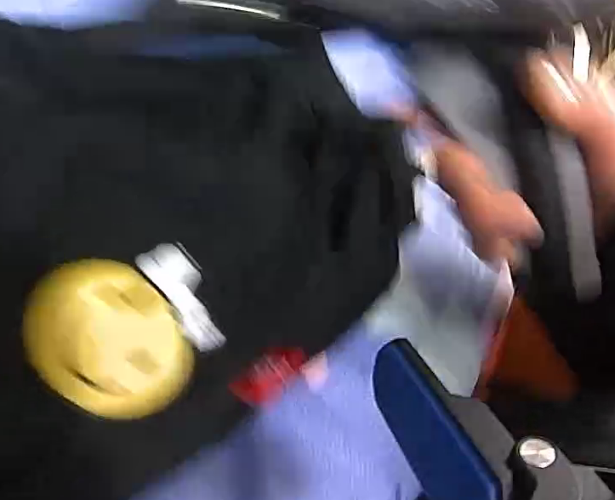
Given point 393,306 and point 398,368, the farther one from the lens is point 393,306.
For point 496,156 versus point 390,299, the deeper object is point 390,299.
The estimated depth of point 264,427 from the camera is 17.4 cm.
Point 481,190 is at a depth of 19.1 cm.
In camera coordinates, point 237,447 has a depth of 16.5 cm.
